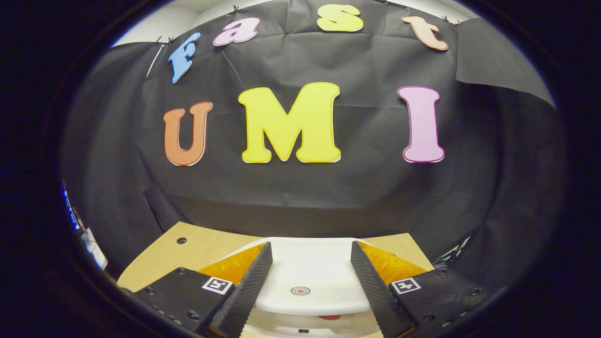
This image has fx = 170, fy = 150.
Of the spot at (203, 218) and the spot at (262, 155), the camera is farther from the spot at (203, 218).
The camera is separated from the spot at (311, 195) by 59cm.
In camera coordinates, the spot at (237, 208) has a depth of 64cm.
The estimated depth of the spot at (221, 73) from the camera is 54cm.
